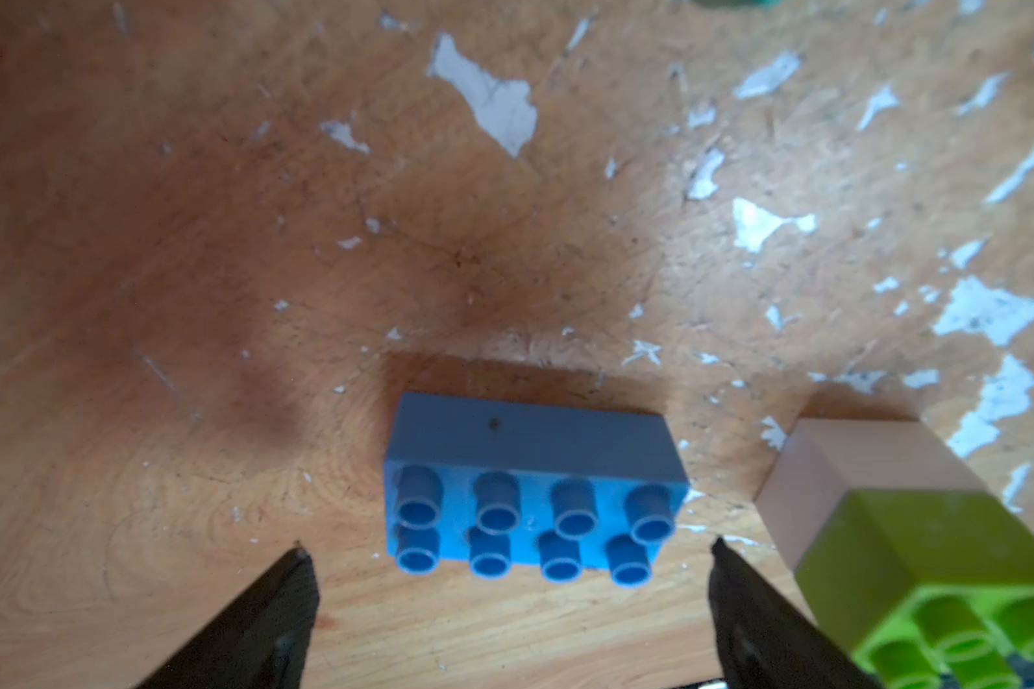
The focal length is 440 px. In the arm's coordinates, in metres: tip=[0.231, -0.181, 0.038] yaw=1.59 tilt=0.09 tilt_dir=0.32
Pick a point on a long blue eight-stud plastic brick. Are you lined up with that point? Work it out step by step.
Long blue eight-stud plastic brick: at (532, 484)
Spot straight below the gripper: (506, 556)
Gap right in the image ≈ 0.005 m
Gap up in the image ≈ 0.019 m
Image right, in the arm's axes = (cos(yaw), sin(yaw)) = (cos(1.59), sin(1.59)) = (-0.019, 1.000)
Image up, in the arm's axes = (-sin(yaw), cos(yaw)) = (-1.000, -0.019)
Move = gap right × image right + gap up × image up = 0.005 × (-0.019, 1.000) + 0.019 × (-1.000, -0.019) = (-0.019, 0.005) m
New position = tip + move = (0.231, -0.181) + (-0.019, 0.005) = (0.212, -0.176) m
Length of the move = √((-0.019)² + 0.005²) = 0.01965 m
Lined up (within 0.02 m)? 0.01965 < 0.02, so yes
